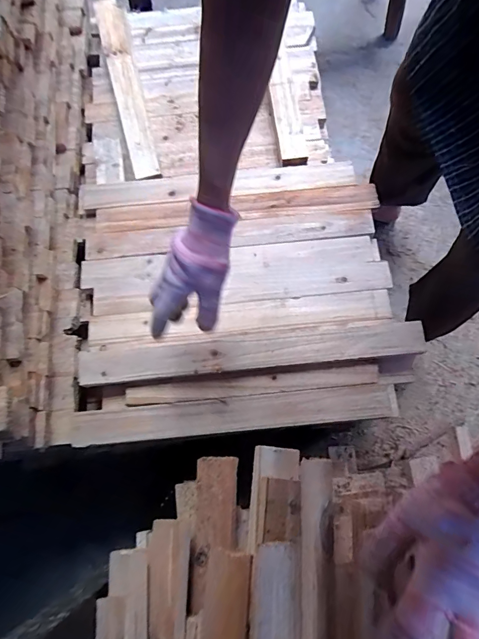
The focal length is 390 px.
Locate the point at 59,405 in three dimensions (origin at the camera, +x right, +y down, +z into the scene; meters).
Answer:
(-0.278, 0.135, 0.612)

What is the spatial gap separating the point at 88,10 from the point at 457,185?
89.5 centimetres

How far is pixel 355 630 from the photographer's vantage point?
33.8 centimetres

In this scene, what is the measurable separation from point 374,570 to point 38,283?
594 mm

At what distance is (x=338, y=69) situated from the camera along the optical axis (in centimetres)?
127.0

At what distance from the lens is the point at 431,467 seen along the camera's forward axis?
60.7cm

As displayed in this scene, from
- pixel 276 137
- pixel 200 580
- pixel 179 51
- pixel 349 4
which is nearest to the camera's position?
pixel 200 580

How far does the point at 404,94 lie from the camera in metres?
0.622

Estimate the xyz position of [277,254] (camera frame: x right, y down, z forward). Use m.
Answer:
(0.066, -0.110, 0.687)

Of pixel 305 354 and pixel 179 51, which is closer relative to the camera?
pixel 305 354

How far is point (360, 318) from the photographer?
641 millimetres

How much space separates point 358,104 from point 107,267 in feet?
3.166

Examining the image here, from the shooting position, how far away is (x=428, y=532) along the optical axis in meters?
0.263

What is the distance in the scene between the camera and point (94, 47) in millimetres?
936

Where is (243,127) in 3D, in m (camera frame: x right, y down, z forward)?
(0.005, -0.199, 0.429)

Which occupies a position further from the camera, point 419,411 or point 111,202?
point 419,411

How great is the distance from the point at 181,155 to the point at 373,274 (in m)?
0.461

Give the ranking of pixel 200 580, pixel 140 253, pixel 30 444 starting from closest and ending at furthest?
pixel 200 580, pixel 30 444, pixel 140 253

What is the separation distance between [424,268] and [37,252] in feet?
2.894

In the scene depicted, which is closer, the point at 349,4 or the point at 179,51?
the point at 179,51

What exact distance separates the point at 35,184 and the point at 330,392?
57.6cm

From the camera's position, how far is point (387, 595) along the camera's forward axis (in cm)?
33.1

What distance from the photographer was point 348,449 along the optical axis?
675 mm
